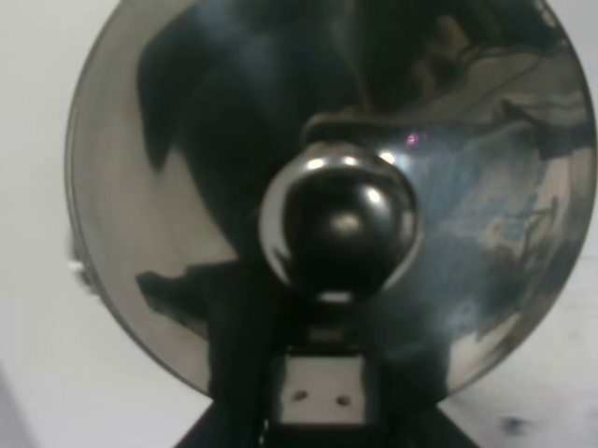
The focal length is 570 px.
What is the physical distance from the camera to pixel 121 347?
1.195 feet

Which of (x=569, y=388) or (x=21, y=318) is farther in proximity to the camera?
(x=21, y=318)

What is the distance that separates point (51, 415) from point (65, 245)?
0.470 feet

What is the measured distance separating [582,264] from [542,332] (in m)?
0.037

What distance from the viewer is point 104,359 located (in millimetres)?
374

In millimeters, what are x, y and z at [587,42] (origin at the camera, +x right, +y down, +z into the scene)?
(106, -66, 210)

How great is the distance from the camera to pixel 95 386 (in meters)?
0.385

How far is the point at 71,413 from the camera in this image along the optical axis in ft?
1.326

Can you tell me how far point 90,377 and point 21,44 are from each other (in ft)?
0.702

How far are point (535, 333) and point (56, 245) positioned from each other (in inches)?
10.97

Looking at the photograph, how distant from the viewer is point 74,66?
30.9 centimetres

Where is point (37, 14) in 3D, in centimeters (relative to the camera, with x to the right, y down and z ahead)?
(-14.0, -11.2, 30.9)

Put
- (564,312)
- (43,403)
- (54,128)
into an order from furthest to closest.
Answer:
(43,403), (54,128), (564,312)

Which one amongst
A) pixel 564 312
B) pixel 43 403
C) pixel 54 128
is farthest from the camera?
pixel 43 403

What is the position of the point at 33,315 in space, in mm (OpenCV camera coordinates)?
(-179, 63, 387)

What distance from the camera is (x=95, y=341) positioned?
0.371 metres

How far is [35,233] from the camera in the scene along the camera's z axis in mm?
362

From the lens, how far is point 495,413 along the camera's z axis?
0.914ft

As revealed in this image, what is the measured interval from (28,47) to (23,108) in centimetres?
3.6

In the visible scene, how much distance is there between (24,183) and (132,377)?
13.9cm

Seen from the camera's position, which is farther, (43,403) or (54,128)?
(43,403)

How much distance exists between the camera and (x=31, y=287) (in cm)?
38.0

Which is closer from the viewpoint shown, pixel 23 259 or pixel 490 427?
pixel 490 427
